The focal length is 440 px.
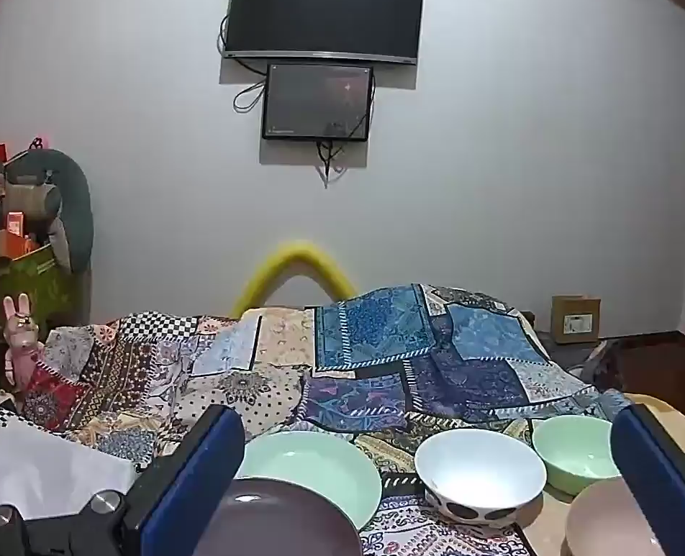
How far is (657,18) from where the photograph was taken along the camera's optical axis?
150.7 centimetres

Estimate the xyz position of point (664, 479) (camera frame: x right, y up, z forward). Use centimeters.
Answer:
(6.6, -4.4, 6.8)

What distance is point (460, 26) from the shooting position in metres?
1.526

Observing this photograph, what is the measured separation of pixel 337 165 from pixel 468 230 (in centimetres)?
60.2

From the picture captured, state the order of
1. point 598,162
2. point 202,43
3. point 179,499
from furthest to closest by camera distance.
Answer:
point 598,162 > point 202,43 > point 179,499

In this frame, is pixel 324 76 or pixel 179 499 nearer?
pixel 179 499

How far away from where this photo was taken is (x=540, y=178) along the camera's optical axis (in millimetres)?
1719

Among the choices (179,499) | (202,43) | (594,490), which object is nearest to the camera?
(179,499)

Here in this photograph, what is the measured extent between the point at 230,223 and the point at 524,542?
1.548 meters

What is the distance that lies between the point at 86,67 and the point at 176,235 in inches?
33.10

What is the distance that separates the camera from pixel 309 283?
5.828 feet

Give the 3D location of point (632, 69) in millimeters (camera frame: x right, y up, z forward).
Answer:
(1314, 1015, 1588)

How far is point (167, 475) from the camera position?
0.087 meters

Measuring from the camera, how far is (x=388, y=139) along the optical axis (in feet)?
5.396

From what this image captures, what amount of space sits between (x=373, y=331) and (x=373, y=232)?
2.765ft

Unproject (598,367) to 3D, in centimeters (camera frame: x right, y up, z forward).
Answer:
(98.8, -35.6, 149.7)

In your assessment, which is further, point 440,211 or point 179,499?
point 440,211

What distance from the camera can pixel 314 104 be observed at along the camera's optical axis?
1.521 m

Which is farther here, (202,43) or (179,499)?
(202,43)

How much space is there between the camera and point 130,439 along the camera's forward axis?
0.728m

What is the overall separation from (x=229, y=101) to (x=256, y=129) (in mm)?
160

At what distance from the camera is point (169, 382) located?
97.7 cm

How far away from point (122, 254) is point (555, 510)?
5.780 ft
